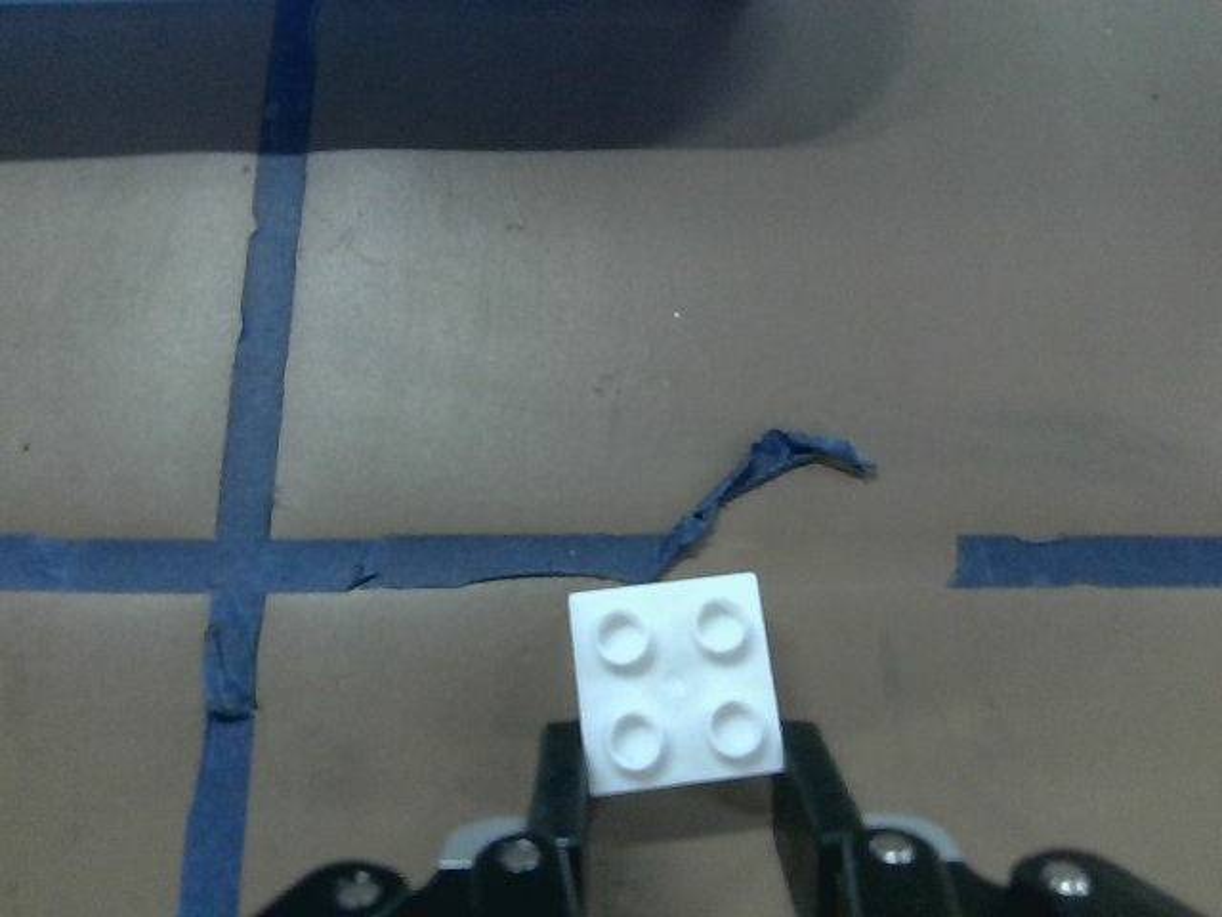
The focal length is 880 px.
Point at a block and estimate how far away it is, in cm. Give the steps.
Pixel: (676, 696)
Edge pixels: (661, 583), (688, 782)
Size in pixels = sqrt((688 - 661)^2 + (782 - 583)^2) = 201 px
True size: about 3.2 cm
Depth = focal length * true size / size in pixels = 880 * 3.2 / 201 = 14.0 cm
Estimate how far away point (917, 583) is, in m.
0.169
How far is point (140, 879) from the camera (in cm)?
15.1
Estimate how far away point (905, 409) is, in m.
0.179
